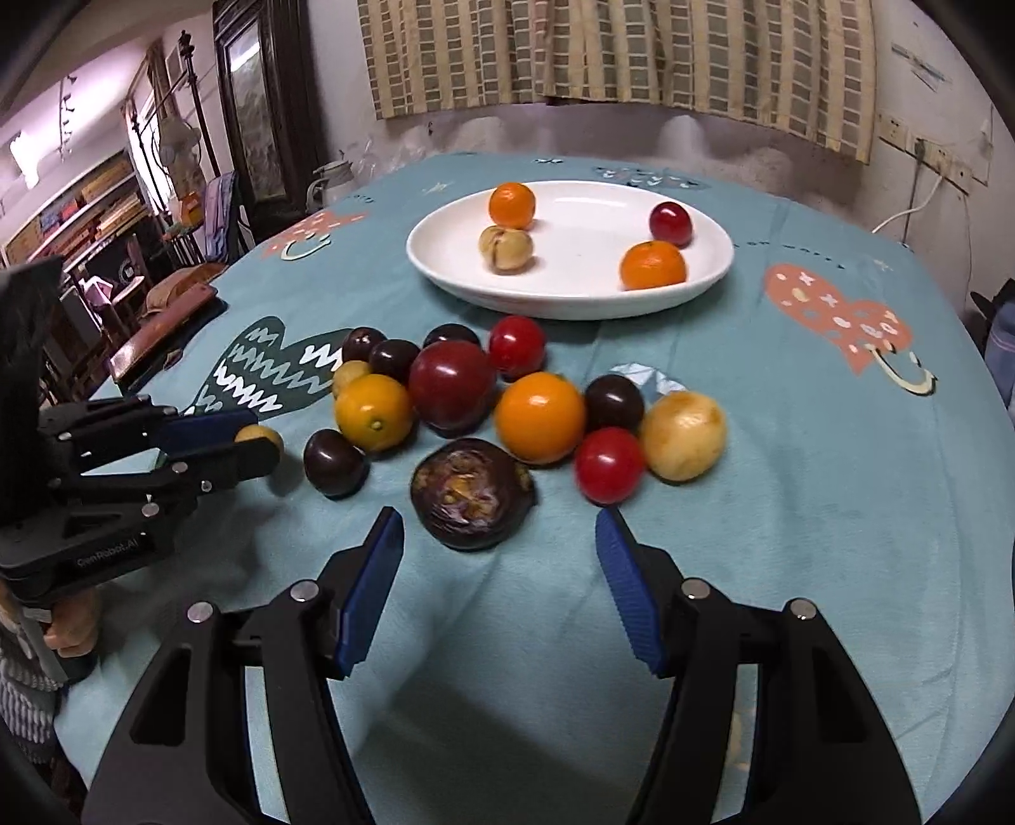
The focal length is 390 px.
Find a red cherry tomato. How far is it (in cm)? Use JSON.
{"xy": [609, 465], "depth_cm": 14.4}
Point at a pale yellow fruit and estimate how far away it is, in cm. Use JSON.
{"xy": [684, 435], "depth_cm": 14.2}
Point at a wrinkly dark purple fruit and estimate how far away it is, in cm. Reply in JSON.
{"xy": [473, 492], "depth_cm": 14.1}
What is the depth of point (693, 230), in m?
0.278
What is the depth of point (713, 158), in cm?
74.2
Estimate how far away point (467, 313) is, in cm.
25.4
